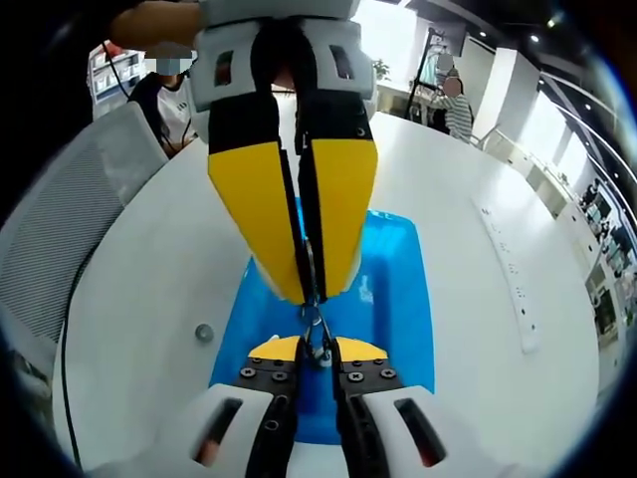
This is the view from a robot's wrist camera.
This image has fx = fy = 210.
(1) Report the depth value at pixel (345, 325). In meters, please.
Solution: About 0.159 m.
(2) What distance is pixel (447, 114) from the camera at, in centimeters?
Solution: About 145.4 cm.
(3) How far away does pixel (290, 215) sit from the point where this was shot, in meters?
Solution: About 0.055 m.
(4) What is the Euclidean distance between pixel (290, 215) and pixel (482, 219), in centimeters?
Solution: About 37.2 cm.
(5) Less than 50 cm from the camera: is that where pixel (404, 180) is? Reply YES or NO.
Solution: YES.
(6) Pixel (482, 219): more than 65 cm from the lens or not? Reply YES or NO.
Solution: NO.
